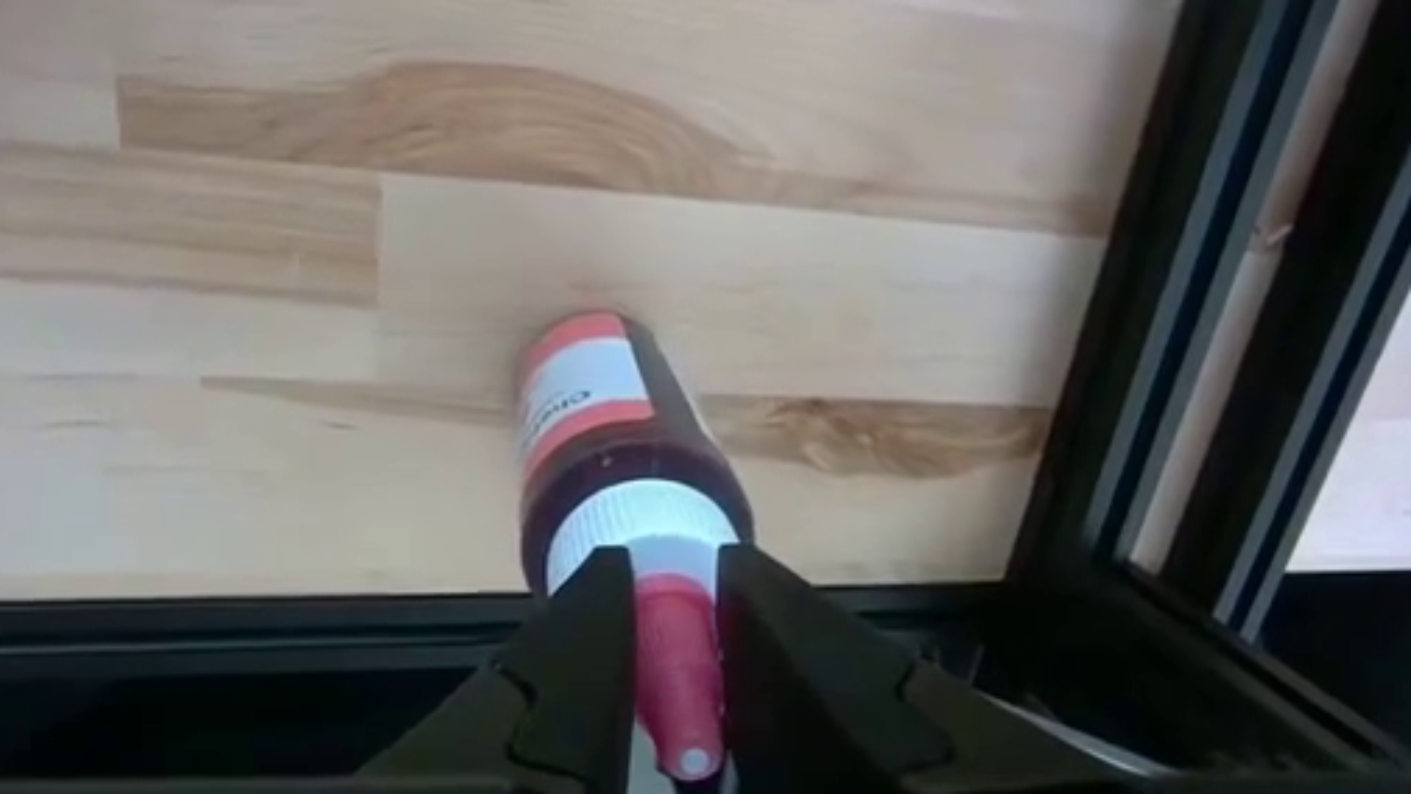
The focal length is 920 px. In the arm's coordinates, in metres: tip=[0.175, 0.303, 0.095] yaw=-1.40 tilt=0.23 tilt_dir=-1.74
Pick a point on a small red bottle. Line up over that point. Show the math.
Small red bottle: pixel (590, 448)
Going straight down, the gripper lands at: (667, 544)
Offset right in the picture: about -0.007 m
Offset up in the picture: about 0.005 m
Picture right, in the arm's axes = (cos(yaw), sin(yaw)) = (cos(-1.40), sin(-1.40)) = (0.170, -0.985)
Picture up, in the arm's axes = (-sin(yaw), cos(yaw)) = (0.985, 0.170)
Move = offset right * picture right + offset up * picture up = -0.007 * (0.170, -0.985) + 0.005 * (0.985, 0.170) = (0.004, 0.008) m
Target = tip + move = (0.175, 0.303) + (0.004, 0.008) = (0.179, 0.311) m
Distance to move = sqrt(0.004^2 + 0.008^2) = 0.009 m
Lined up already (within 0.02 m)? 0.009 < 0.02, so yes
